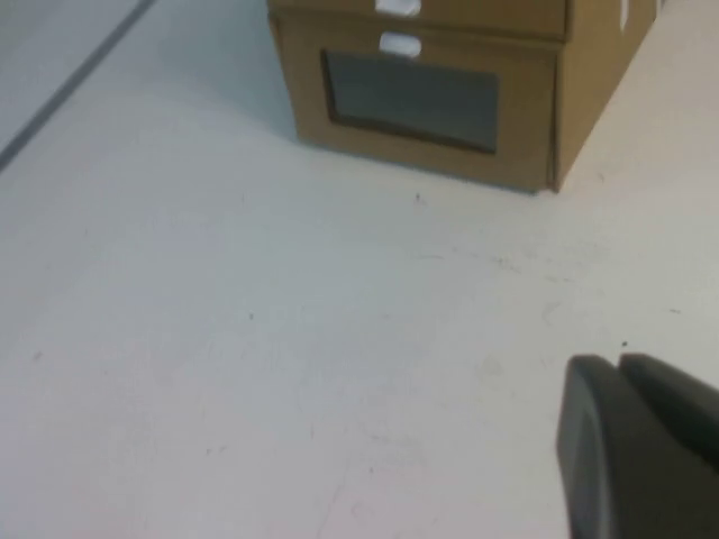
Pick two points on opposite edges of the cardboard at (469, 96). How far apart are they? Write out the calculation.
Actual size ≈ 31.3 cm
Opposite edges: (290, 96), (610, 96)
Apparent size = 610 - 290 = 320 px
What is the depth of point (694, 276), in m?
0.52
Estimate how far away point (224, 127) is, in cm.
79.9
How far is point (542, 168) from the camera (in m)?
0.59
